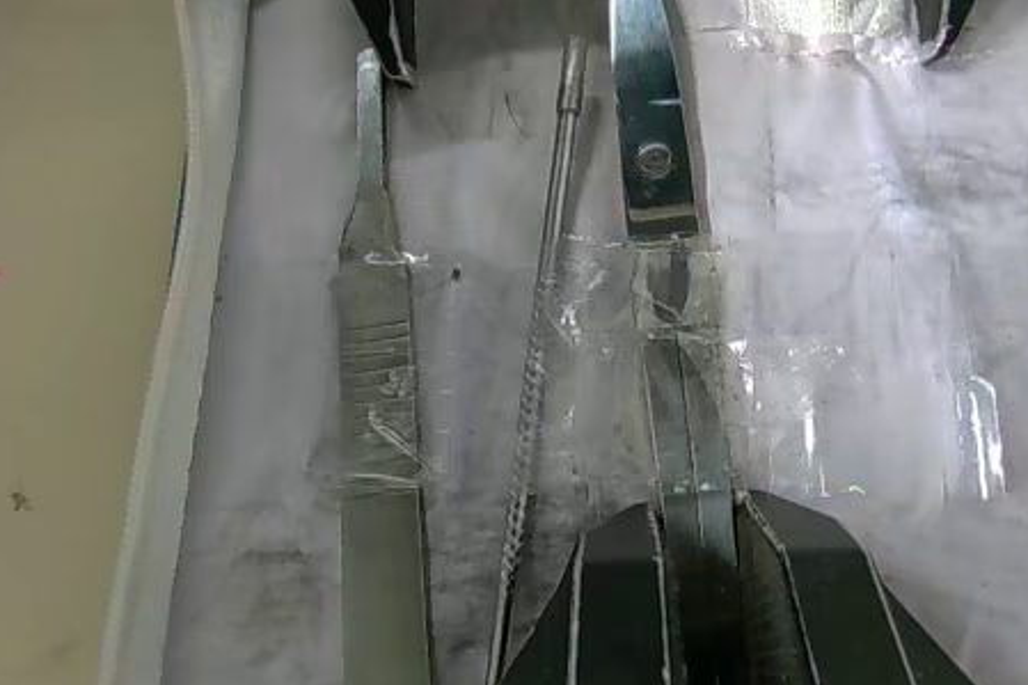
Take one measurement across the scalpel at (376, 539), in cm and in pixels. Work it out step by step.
Actual size ≈ 1.1 cm
Edges: (341, 541), (423, 538)
Apparent size = √((423 − 341)² + (541 − 538)²) = 82 px
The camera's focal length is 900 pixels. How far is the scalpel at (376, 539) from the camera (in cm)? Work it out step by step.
Depth = focal length × actual size / apparent size = 900 × 1.1 / 82 = 12.1 cm
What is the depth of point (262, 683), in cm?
11.0
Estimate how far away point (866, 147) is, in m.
0.121
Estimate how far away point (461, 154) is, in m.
0.123
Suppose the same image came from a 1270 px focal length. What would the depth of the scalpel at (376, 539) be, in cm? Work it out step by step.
Depth = focal length × actual size / apparent size = 1270 × 1.1 / 82 = 17.0 cm
